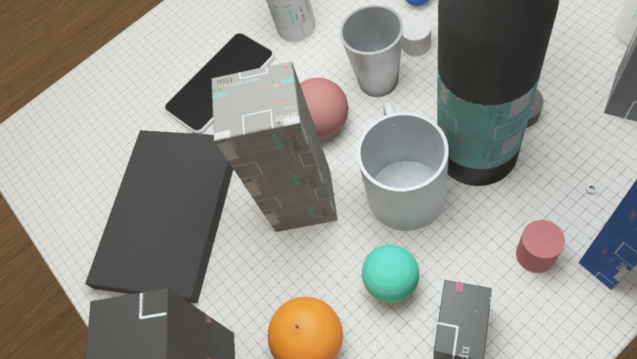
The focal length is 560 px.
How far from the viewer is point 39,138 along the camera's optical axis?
75.5 centimetres

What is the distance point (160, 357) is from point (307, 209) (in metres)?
0.225

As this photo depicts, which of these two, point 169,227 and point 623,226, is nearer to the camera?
point 623,226

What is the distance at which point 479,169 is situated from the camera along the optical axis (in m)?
0.577

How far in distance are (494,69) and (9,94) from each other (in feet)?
6.628

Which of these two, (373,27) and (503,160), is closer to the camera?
(503,160)

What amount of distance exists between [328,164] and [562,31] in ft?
1.069

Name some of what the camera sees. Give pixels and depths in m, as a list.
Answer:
- cup [372,37]: 0.666 m
- cap [416,36]: 0.678 m
- box [163,217]: 0.639 m
- mug [403,164]: 0.634 m

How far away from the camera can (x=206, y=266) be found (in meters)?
0.621

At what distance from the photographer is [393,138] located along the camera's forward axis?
590 mm

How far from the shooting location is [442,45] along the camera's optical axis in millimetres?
451

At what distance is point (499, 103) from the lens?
18.57 inches

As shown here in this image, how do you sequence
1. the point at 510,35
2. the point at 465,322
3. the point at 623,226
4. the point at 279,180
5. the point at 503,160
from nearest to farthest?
1. the point at 510,35
2. the point at 623,226
3. the point at 465,322
4. the point at 279,180
5. the point at 503,160

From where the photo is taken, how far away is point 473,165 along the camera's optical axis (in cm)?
57.2

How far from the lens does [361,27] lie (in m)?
0.650

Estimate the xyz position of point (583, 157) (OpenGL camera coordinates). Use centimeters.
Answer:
(28.4, 2.4, -60.3)

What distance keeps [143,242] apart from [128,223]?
0.033m

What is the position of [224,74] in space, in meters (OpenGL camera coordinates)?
(-0.123, 0.136, -0.735)
